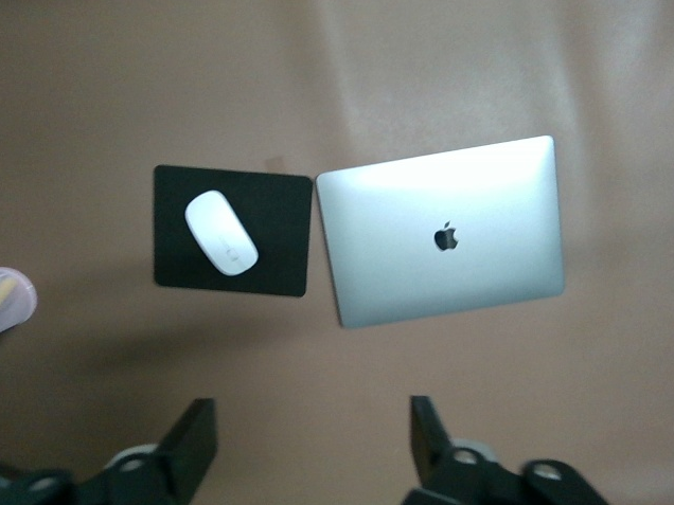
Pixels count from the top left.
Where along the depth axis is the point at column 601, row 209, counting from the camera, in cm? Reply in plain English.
Seen from the camera, the point at column 601, row 209 lies at a depth of 53.1 cm.
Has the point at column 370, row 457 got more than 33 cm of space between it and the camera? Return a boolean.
true
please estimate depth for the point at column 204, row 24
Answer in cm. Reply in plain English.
The point at column 204, row 24 has a depth from the camera of 49.8 cm.
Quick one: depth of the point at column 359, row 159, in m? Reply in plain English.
The range from the camera to the point at column 359, row 159 is 0.524 m.
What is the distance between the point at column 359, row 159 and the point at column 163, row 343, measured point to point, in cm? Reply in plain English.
The point at column 359, row 159 and the point at column 163, row 343 sit about 36.8 cm from each other.
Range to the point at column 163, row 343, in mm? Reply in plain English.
The estimated depth of the point at column 163, row 343 from the camera is 570 mm.
